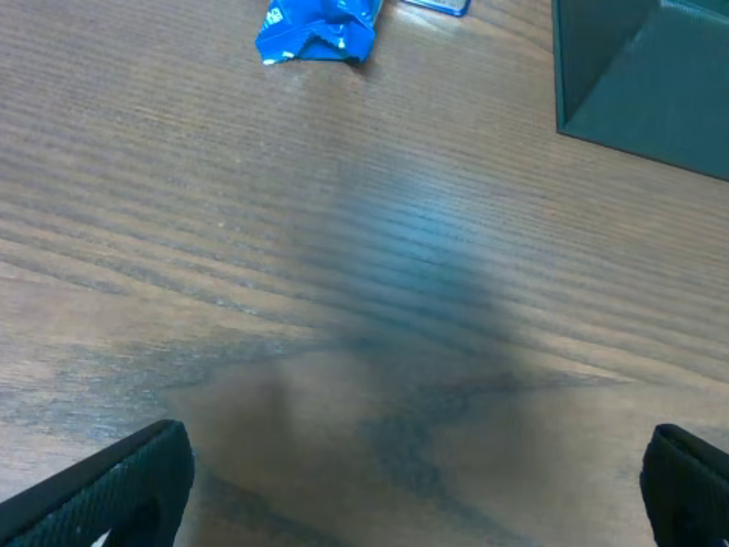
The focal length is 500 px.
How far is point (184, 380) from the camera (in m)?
0.164
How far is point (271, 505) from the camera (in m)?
0.155
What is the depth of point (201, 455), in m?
0.156
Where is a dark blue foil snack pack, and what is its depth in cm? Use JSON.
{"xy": [313, 29], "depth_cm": 22.9}
